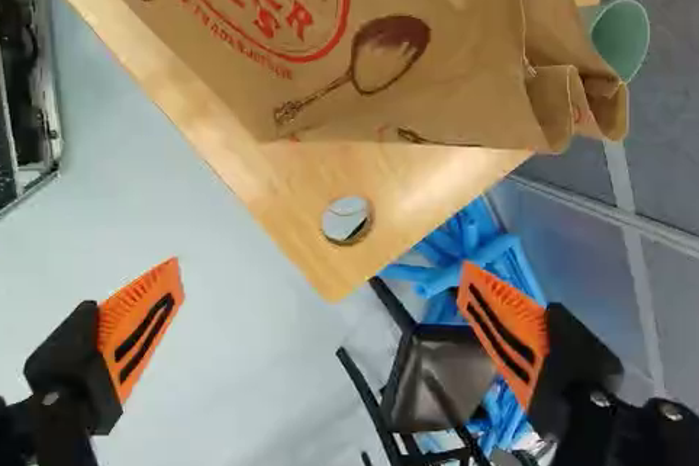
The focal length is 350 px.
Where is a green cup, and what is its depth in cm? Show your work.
Location: (617, 23)
Endpoints: (610, 2), (634, 75)
Size in pixels = √((634 − 610)² + (75 − 2)²) = 77 px
Actual size ≈ 8.1 cm
Depth = focal length × actual size / size in pixels = 350 × 8.1 / 77 = 36.8 cm
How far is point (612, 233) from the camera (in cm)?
90.8
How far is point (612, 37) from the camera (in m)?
0.38
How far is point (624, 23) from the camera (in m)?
0.36
